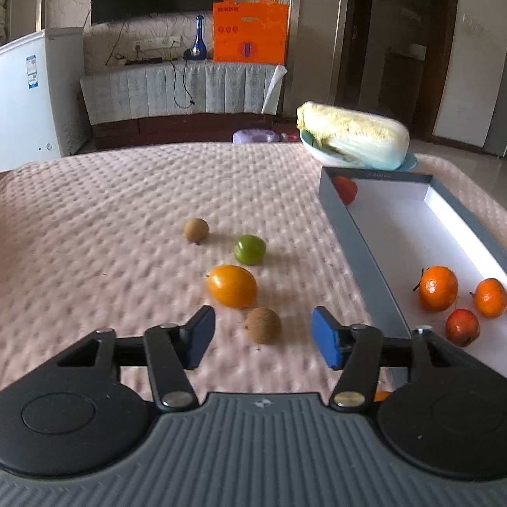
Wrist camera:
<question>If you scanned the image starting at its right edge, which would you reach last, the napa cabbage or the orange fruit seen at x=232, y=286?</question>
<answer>the orange fruit</answer>
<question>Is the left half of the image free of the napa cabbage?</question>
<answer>yes</answer>
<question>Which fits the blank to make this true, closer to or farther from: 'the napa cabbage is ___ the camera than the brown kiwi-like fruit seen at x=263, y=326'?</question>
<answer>farther from</answer>
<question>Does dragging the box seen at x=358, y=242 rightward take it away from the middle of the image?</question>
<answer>yes</answer>
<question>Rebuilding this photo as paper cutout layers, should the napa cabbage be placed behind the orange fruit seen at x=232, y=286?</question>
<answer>yes</answer>
